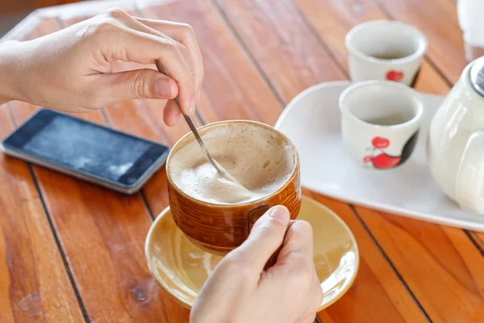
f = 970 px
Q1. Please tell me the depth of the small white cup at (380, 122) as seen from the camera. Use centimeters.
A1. 80.4 centimeters or so.

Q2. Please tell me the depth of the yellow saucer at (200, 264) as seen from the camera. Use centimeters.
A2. 70.6 centimeters or so.

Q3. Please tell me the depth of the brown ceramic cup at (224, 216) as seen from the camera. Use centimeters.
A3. 64.0 centimeters or so.

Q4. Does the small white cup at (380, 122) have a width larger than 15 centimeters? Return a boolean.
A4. false

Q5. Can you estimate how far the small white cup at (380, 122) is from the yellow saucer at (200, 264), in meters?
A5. Close to 0.206 meters.

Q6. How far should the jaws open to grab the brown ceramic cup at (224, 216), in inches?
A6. I'd say 3.4 inches.

